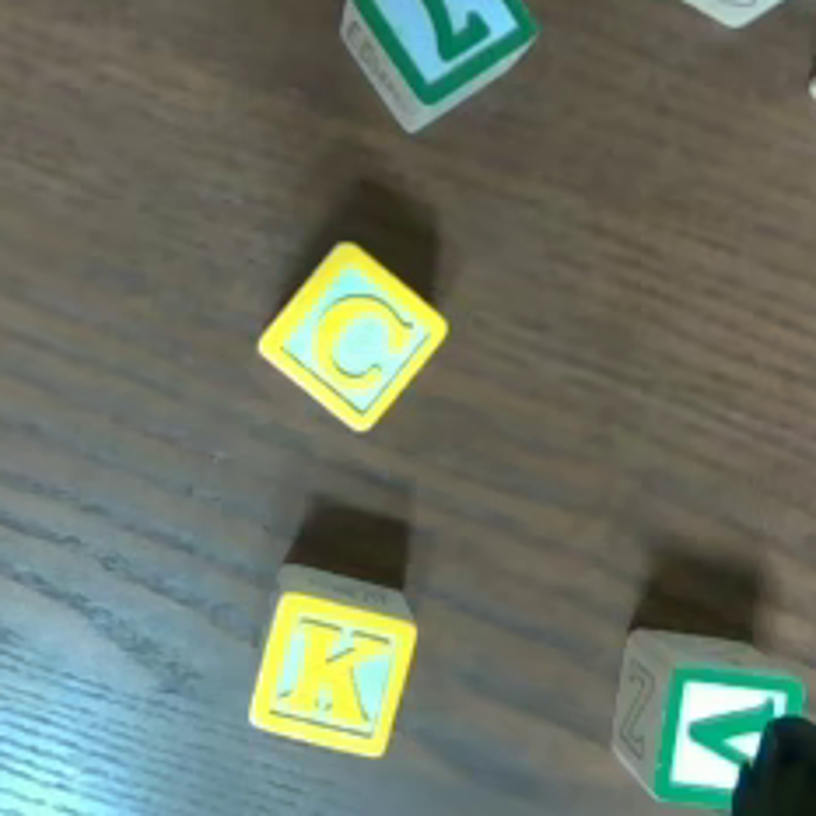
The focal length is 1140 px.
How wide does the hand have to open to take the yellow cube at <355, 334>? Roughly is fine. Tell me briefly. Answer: Probably around 30 millimetres.
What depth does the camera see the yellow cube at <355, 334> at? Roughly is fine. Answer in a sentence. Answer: It's 239 millimetres away.
